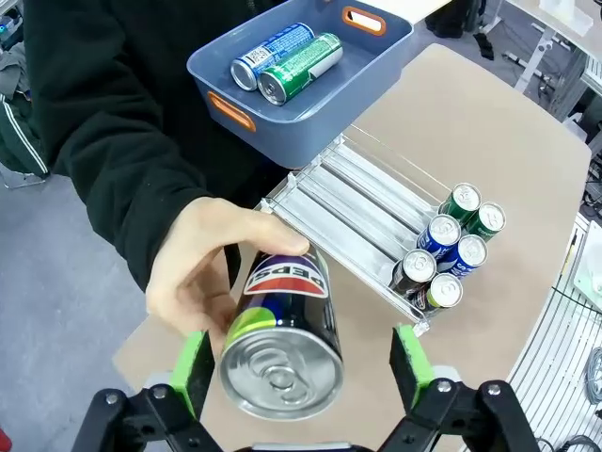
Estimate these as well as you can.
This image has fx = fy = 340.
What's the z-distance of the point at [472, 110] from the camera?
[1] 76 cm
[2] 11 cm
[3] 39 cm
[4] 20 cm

1

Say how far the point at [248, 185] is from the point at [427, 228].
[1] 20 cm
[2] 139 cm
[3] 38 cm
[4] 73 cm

3

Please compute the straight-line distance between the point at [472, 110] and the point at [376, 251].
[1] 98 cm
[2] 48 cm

2

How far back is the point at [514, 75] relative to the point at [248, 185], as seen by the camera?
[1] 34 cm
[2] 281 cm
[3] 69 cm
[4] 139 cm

4

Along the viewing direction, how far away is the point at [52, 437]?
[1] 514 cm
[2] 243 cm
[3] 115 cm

3

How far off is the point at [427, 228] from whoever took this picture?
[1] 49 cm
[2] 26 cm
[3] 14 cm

1

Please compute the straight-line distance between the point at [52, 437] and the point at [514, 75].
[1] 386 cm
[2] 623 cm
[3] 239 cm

1

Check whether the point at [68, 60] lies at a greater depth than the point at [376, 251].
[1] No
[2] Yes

1

